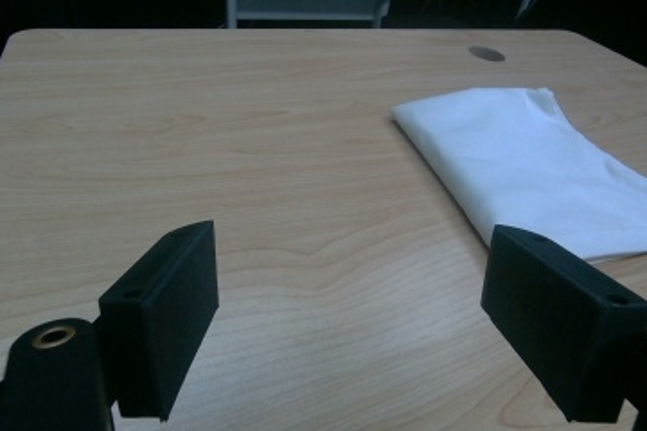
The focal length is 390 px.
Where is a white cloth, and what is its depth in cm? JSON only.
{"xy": [531, 178], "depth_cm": 28.6}
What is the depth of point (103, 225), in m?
0.233
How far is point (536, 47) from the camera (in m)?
0.566
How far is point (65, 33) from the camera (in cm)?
41.1
